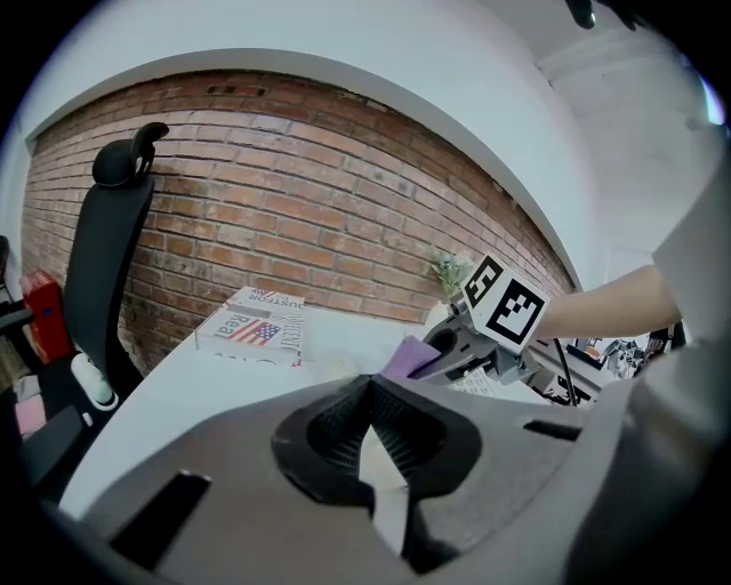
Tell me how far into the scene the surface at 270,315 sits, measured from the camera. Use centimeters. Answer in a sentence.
The surface at 270,315 is at a depth of 32.0 centimeters.
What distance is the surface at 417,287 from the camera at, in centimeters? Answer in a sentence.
In camera coordinates, the surface at 417,287 has a depth of 62.2 centimeters.
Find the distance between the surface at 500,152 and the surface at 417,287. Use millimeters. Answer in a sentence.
Going straight from the surface at 500,152 to the surface at 417,287 covers 592 millimeters.
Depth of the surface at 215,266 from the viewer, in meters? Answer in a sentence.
Measured from the camera, the surface at 215,266 is 0.412 meters away.
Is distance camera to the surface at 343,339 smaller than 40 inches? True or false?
true
